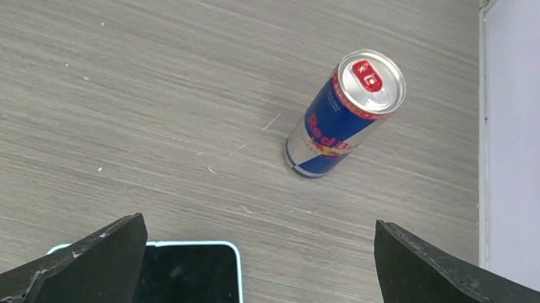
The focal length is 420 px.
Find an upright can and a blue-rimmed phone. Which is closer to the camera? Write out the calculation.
Upright can: pixel (344, 114), depth ≈ 29.3 cm
Blue-rimmed phone: pixel (188, 289), depth ≈ 33.1 cm
Comparison: 29.3 < 33.1
Closer to the camera: upright can
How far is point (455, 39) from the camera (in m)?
0.52
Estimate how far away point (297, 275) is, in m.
0.37
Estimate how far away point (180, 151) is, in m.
0.38
